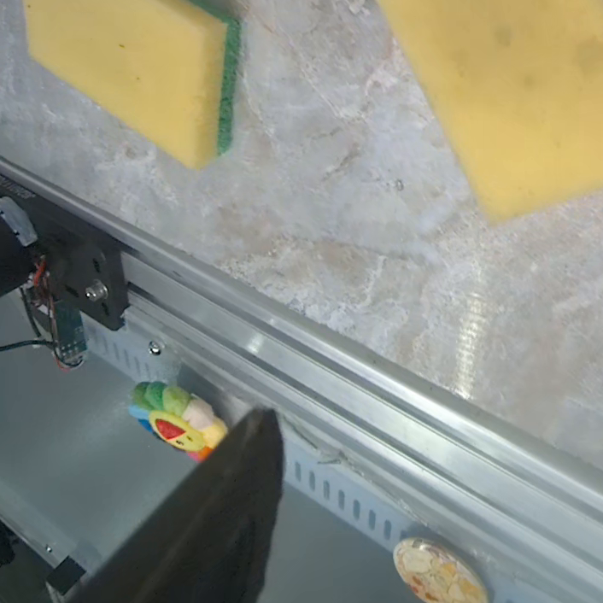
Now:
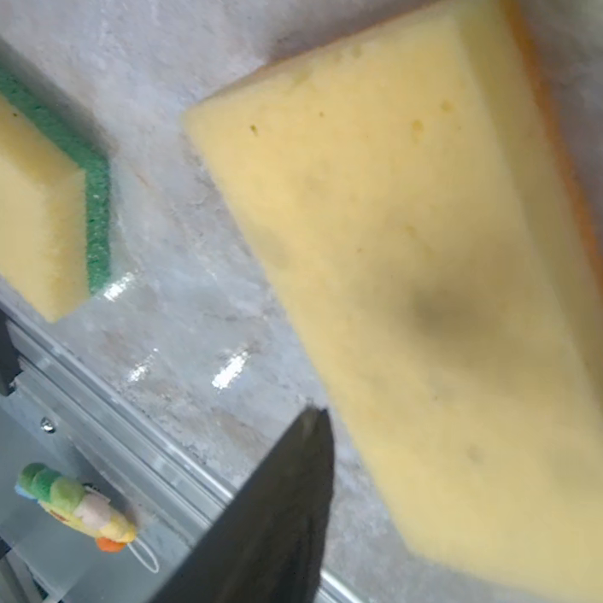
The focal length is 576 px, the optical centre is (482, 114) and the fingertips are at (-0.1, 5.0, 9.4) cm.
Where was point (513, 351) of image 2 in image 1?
out of view
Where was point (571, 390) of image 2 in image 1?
out of view
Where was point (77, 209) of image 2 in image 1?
[218, 59]
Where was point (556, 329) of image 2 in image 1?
out of view
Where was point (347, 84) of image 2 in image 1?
out of view
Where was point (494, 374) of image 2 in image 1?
out of view
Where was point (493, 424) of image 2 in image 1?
[539, 44]
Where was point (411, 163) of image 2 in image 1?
out of view
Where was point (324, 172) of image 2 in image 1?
out of view
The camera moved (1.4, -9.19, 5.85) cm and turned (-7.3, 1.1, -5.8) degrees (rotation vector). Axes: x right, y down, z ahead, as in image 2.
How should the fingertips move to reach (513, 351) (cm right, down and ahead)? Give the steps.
Match in image 1: out of view, so can't triangulate
Depth ≈ 9.5 cm
Right of the camera ≈ 0.5 cm
Down from the camera ≈ 3.7 cm
From the fingertips = (right, down, depth) − fingertips = (0.5, 3.7, 9.5) − (-0.1, 5.0, 9.4) = (0.6, -1.3, 0.1) cm
Between the fingers? maybe
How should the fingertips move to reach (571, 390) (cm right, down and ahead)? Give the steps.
Match in image 1: out of view, so can't triangulate
Depth ≈ 9.3 cm
Right of the camera ≈ 1.5 cm
Down from the camera ≈ 4.2 cm
From the fingertips = (right, down, depth) − fingertips = (1.5, 4.2, 9.3) − (-0.1, 5.0, 9.4) = (1.6, -0.8, -0.1) cm
Between the fingers? yes
